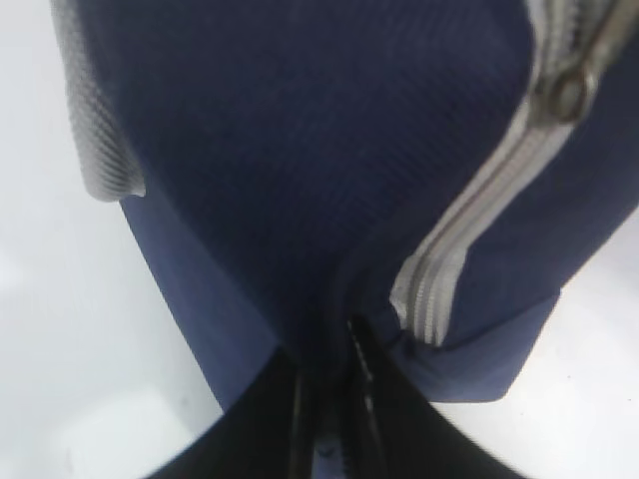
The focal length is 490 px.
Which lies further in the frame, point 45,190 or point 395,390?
point 45,190

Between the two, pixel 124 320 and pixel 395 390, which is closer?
pixel 395 390

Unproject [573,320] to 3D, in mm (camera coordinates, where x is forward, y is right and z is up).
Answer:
(278, 141, -53)

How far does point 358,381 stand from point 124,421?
15.4 centimetres

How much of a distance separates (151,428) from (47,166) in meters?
0.14

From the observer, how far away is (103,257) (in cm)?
23.8

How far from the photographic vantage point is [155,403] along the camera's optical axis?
21.0cm

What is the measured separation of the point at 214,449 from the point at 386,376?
0.112 ft

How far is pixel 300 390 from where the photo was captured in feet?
0.27

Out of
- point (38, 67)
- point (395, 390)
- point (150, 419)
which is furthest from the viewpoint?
point (38, 67)

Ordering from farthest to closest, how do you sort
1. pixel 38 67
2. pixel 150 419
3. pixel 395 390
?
pixel 38 67 → pixel 150 419 → pixel 395 390

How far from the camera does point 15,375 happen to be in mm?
204

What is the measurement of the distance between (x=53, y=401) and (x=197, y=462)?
0.567 feet

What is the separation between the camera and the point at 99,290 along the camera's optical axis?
229mm

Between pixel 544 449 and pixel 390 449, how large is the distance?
0.688 feet

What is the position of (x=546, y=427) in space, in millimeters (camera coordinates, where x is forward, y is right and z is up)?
(242, 110, -99)

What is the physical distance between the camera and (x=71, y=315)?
221mm

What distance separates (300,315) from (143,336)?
0.446ft

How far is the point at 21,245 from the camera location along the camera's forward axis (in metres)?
0.23

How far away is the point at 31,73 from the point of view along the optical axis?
283 millimetres

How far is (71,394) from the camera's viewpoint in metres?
0.20

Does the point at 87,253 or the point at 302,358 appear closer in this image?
the point at 302,358

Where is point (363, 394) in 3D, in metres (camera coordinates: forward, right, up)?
(0.083, 0.007, -0.029)
